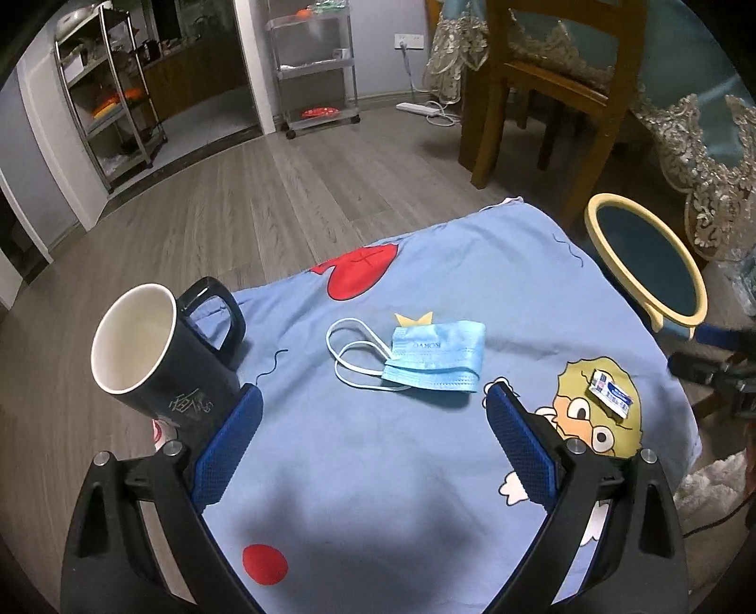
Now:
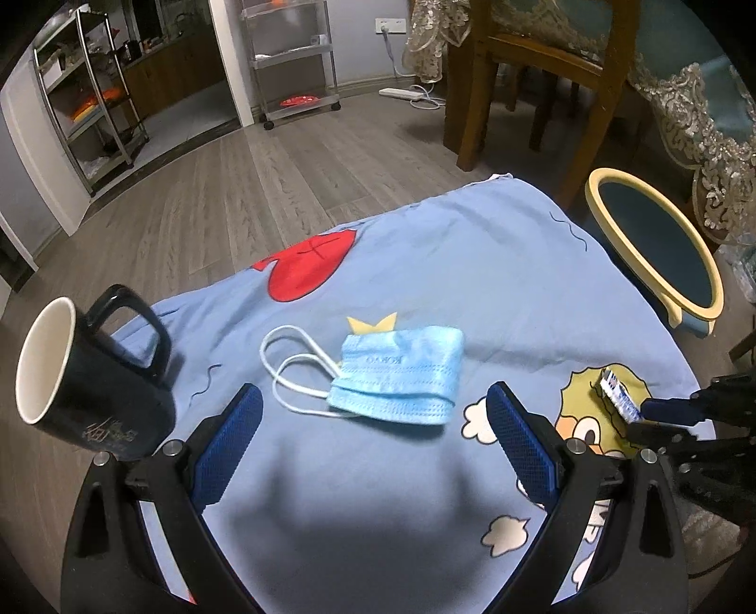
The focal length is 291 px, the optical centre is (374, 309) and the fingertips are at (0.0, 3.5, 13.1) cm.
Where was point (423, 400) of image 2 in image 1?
[458, 373]
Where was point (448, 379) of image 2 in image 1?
[475, 358]
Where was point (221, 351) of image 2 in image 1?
[287, 338]
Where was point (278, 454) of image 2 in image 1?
[335, 421]
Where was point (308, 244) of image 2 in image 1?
[358, 254]
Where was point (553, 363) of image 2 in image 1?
[551, 354]
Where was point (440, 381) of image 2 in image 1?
[470, 359]
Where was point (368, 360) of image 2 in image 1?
[414, 345]
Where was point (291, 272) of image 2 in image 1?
[346, 276]
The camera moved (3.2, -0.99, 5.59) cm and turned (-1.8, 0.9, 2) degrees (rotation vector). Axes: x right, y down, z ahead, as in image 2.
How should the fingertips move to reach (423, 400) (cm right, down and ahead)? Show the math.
Same point in image 1: (458, 373)
Lens distortion: small
Corrected for the turn = (458, 373) rotated by (1.8, -0.9, -2) degrees = (455, 360)
Parallax in y = 360 − 400 = -40 px
Pixels from centre = 360 − 309 = 51 px
Depth = (focal length × move down − pixels from centre × move ahead) / parallax = (291 × (-0.99) − 51 × 5.59) / (-40) = (-288.09 − 285.09) / (-40) = -573.18 / (-40) = 14.3 cm
Right of the camera ≈ 2.5 cm
Down from the camera ≈ 4.7 cm
Offset = (right, down, depth) − fingertips = (2.5, 4.7, 14.3) − (0.0, 3.5, 13.1) = (2.5, 1.2, 1.2) cm
Between the fingers? maybe
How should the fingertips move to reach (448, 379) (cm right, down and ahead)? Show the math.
Same point in image 1: (475, 358)
Lens distortion: small
Corrected for the turn = (475, 358) rotated by (1.8, -0.9, -2) degrees = (471, 345)
Parallax in y = 345 − 379 = -34 px
Pixels from centre = 345 − 309 = 36 px
Depth = (focal length × move down − pixels from centre × move ahead) / parallax = (291 × (-0.99) − 36 × 5.59) / (-34) = (-288.09 − 201.24) / (-34) = -489.33 / (-34) = 14.4 cm
Right of the camera ≈ 3.8 cm
Down from the camera ≈ 3.6 cm
Offset = (right, down, depth) − fingertips = (3.8, 3.6, 14.4) − (0.0, 3.5, 13.1) = (3.8, 0.1, 1.3) cm
Between the fingers? maybe
